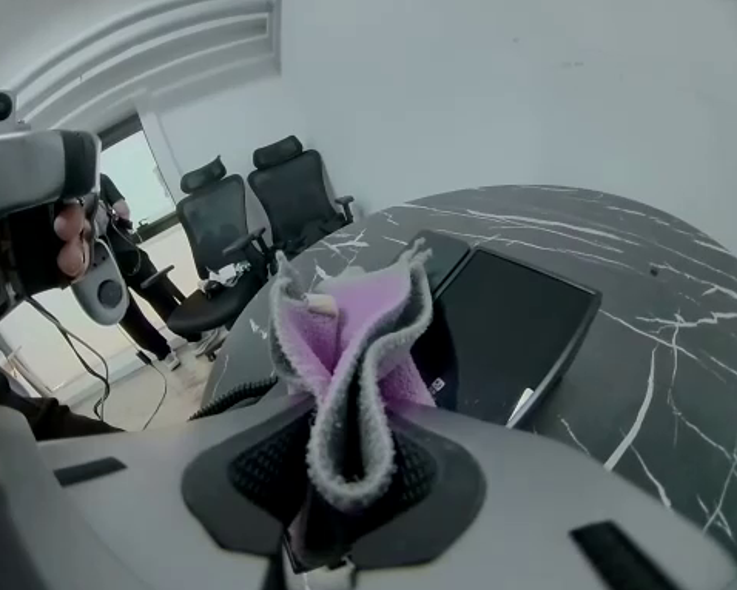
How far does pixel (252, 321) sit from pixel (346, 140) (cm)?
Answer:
Approximately 116.6 cm.
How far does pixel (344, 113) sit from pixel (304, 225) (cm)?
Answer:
Approximately 72.7 cm.
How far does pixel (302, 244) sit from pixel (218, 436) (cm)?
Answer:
Approximately 129.8 cm.
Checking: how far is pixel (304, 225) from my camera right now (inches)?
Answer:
56.9 in or so.
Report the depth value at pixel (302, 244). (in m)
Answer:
That's 1.268 m.
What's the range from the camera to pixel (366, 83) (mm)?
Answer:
763 mm from the camera.
